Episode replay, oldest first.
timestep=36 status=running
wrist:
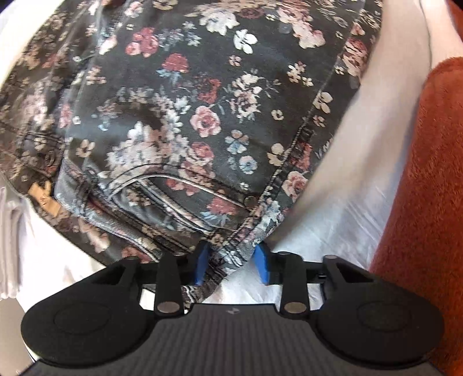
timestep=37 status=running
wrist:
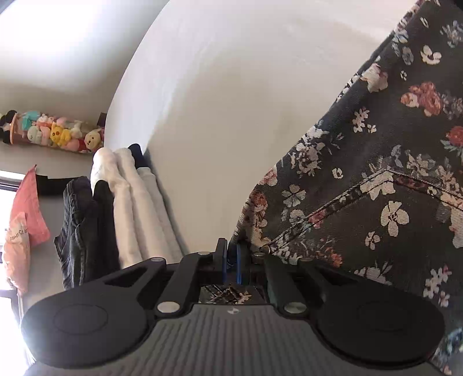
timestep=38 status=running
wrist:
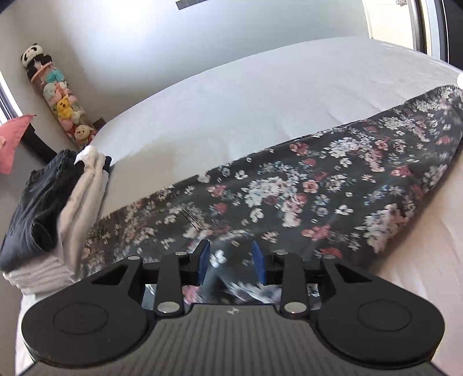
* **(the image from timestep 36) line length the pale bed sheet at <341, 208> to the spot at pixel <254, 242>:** 0.068m
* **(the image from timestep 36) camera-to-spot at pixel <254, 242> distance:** 0.148m
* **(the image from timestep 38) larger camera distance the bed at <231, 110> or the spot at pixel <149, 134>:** the spot at pixel <149, 134>
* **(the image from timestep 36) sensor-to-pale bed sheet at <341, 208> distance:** 0.140m
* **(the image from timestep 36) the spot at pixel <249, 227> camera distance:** 0.147m
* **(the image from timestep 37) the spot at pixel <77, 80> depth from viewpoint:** 1.176m
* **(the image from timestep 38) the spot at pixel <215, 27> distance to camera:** 1.402m
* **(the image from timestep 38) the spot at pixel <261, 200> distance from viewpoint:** 0.279m
